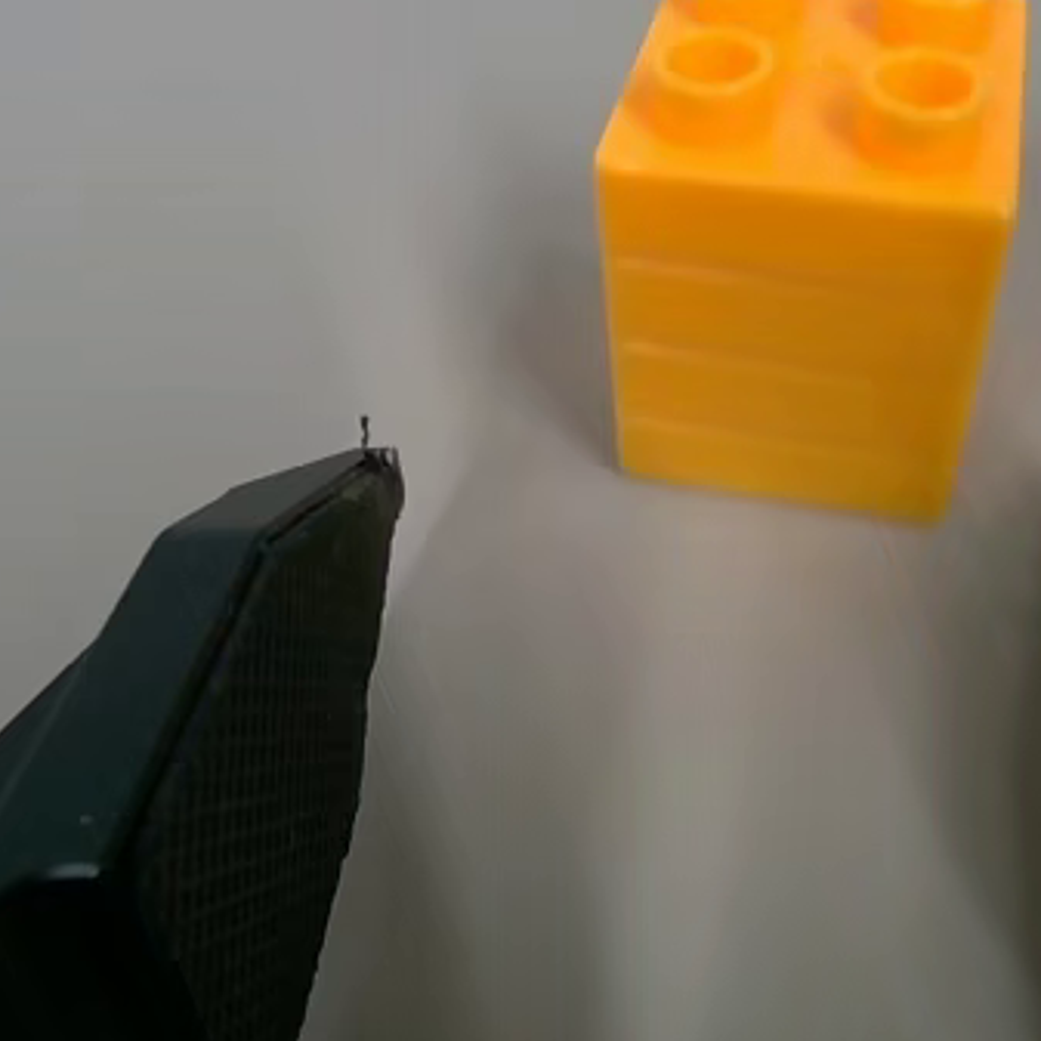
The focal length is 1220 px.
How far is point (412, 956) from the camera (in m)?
0.090
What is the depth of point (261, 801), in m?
0.068
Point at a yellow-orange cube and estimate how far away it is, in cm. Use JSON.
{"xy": [813, 137], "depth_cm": 9.4}
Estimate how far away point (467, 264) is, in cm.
13.3
